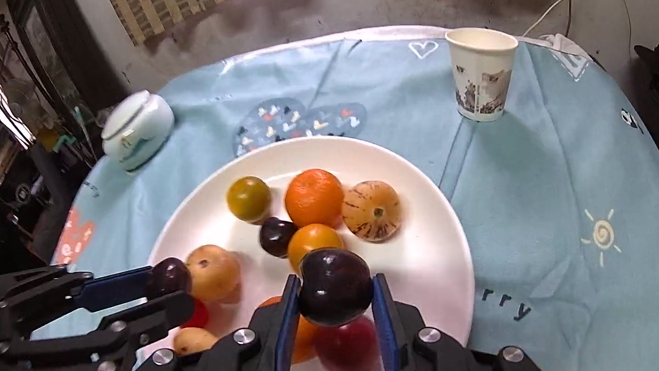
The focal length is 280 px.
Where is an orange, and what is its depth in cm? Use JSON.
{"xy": [314, 194], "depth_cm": 19.5}
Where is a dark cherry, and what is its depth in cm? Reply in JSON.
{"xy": [335, 296], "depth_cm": 10.6}
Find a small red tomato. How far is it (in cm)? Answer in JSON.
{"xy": [347, 349], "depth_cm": 13.5}
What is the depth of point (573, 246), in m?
0.154
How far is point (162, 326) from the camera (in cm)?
10.2
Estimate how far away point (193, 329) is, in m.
0.164
